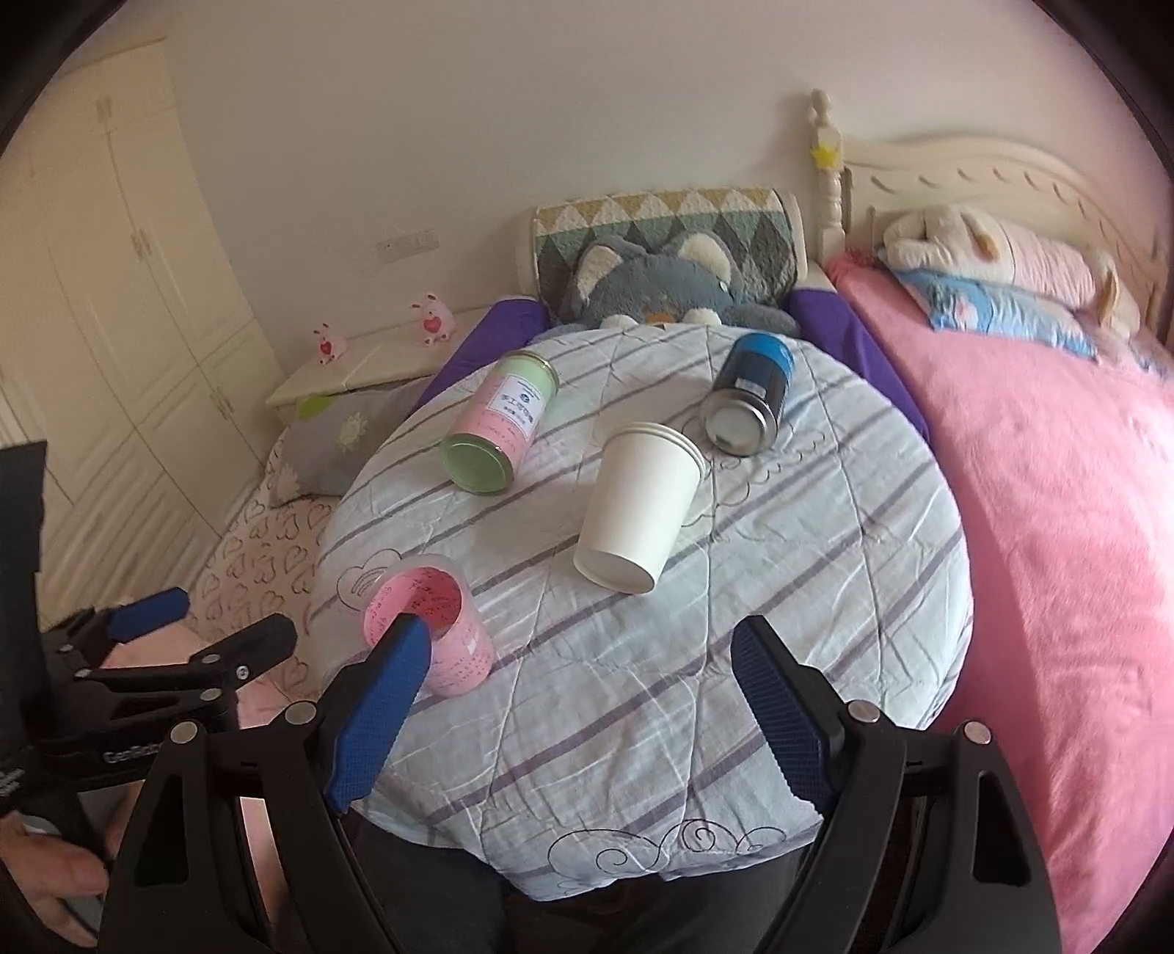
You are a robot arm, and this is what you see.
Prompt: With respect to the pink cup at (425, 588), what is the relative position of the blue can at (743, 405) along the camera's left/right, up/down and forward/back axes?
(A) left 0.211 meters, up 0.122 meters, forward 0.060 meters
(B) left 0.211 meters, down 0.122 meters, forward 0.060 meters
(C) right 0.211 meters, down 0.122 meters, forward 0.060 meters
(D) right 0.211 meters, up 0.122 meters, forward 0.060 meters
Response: D

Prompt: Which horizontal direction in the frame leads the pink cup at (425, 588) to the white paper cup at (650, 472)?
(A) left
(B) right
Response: B

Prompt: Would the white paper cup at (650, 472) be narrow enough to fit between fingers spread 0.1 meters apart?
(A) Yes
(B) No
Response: A

